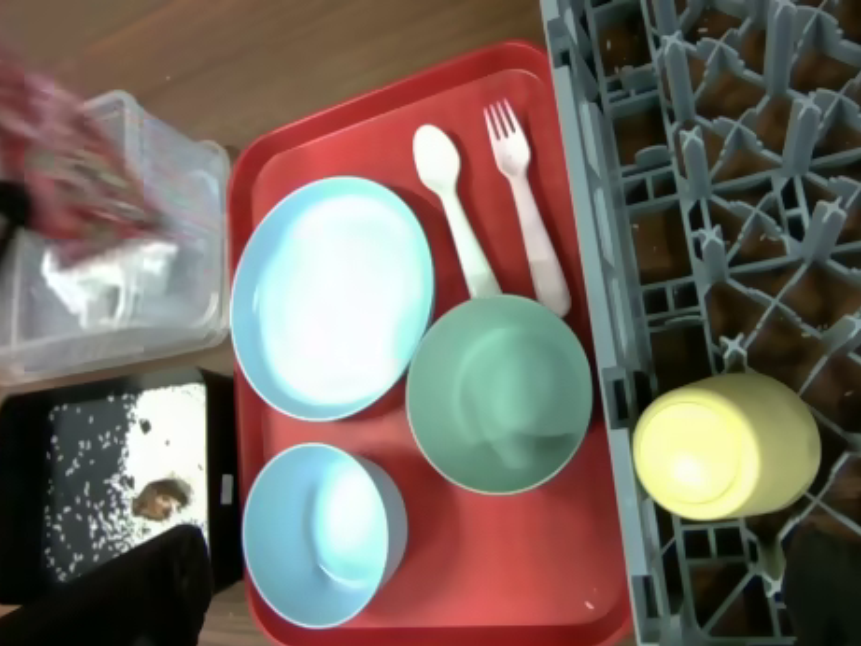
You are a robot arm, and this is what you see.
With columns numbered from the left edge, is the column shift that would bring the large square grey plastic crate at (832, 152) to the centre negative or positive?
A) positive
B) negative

B

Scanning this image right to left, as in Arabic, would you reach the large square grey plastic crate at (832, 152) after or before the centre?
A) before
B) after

A

